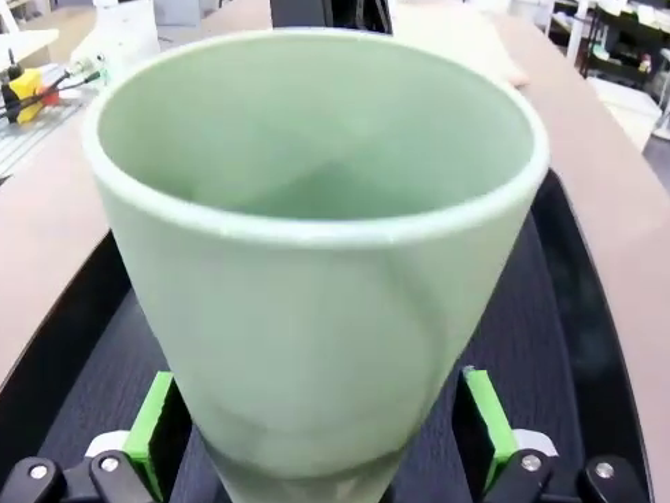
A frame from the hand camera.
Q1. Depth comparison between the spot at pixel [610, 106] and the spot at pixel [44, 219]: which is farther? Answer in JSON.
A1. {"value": "spot at pixel [610, 106]"}

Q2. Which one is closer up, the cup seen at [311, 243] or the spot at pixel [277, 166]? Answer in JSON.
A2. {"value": "cup seen at [311, 243]"}

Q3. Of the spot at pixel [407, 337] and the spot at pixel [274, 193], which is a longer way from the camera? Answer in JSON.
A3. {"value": "spot at pixel [274, 193]"}

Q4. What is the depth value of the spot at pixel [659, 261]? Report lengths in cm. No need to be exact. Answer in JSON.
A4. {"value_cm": 32}

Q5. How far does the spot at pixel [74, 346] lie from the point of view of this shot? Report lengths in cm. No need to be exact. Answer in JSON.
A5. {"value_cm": 23}

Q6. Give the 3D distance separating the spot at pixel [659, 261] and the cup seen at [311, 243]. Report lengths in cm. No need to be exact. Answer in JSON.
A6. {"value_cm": 36}

